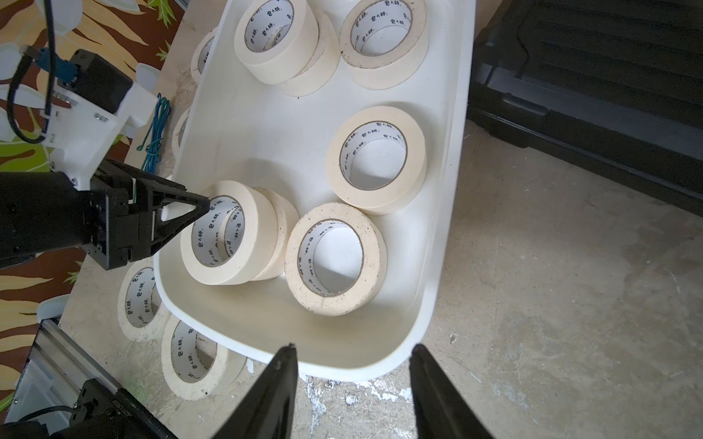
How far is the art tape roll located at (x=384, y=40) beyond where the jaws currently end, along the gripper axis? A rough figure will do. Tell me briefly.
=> Around 361 mm to go.
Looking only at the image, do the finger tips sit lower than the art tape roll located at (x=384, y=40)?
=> Yes.
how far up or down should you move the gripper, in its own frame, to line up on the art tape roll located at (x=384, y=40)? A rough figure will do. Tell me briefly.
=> You need 144 mm up.
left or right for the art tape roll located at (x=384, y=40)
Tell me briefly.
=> My answer: right.
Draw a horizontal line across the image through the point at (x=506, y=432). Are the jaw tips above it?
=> Yes.
